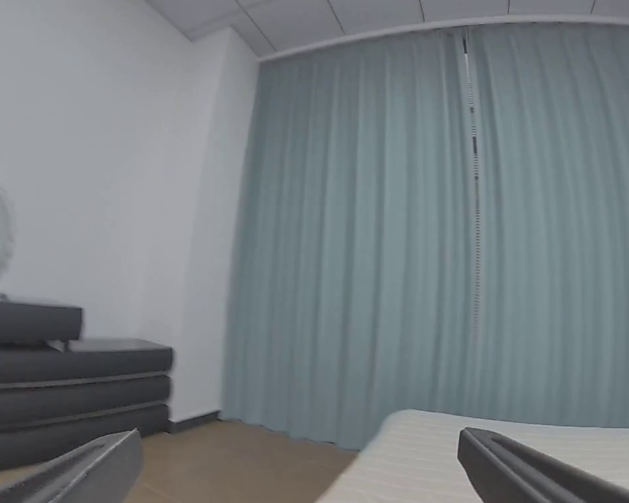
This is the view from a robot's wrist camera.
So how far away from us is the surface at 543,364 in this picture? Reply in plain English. The camera's distance to the surface at 543,364 comes out to 1.58 meters.
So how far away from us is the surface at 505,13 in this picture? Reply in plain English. The camera's distance to the surface at 505,13 comes out to 1.96 meters.
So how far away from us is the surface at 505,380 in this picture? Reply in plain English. The camera's distance to the surface at 505,380 comes out to 1.64 meters.
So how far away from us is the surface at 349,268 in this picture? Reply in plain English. The camera's distance to the surface at 349,268 comes out to 2.13 meters.
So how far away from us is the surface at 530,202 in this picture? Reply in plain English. The camera's distance to the surface at 530,202 comes out to 1.78 meters.
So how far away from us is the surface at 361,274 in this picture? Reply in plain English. The camera's distance to the surface at 361,274 comes out to 2.08 meters.
